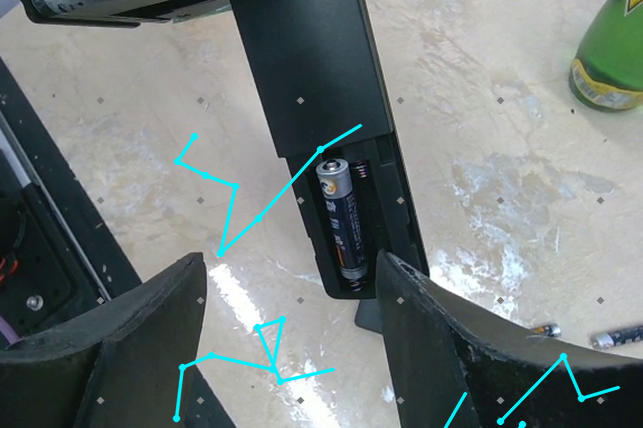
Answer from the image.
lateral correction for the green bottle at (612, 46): Right: 21 cm
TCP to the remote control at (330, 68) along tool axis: 3 cm
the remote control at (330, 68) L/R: Right
